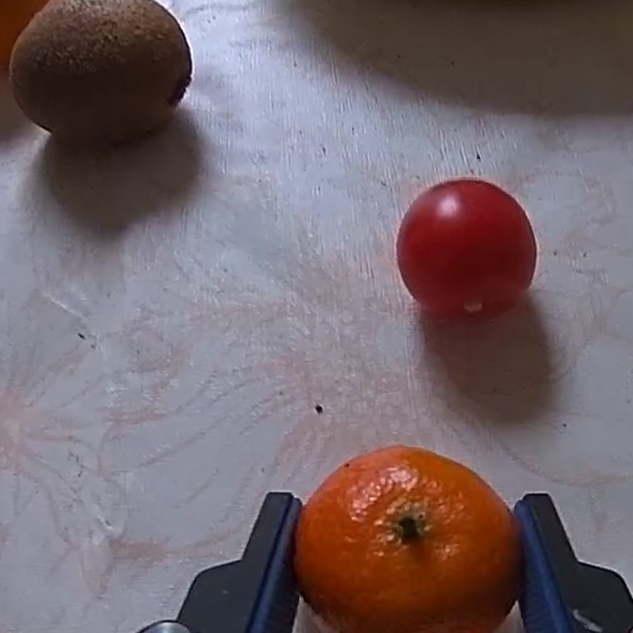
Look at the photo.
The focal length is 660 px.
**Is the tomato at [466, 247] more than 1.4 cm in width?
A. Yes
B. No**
A.

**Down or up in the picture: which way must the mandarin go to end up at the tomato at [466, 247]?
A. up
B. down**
A.

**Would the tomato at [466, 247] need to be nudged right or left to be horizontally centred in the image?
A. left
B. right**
A.

